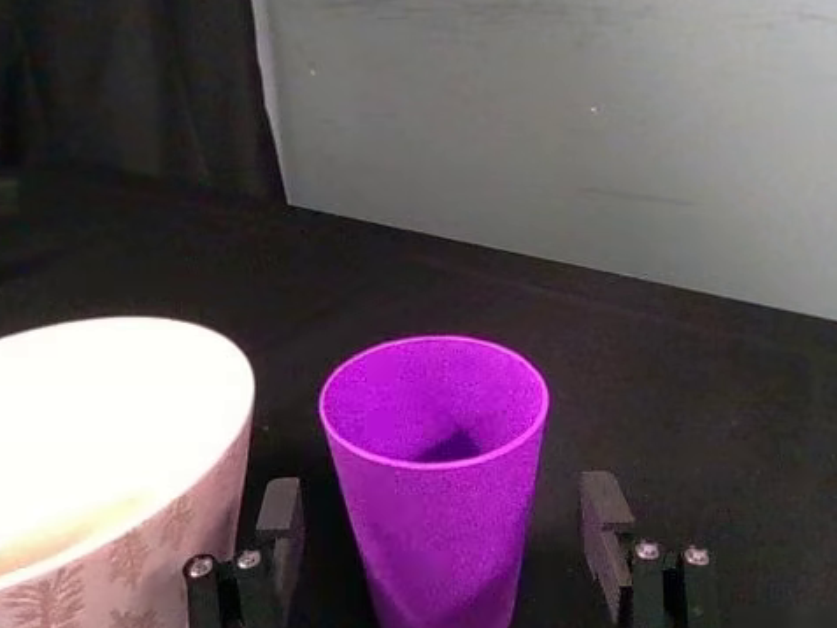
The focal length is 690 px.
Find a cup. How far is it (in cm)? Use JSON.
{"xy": [436, 418], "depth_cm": 23.1}
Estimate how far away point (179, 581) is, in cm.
18.3
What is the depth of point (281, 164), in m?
1.040
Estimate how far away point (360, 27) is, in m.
0.865
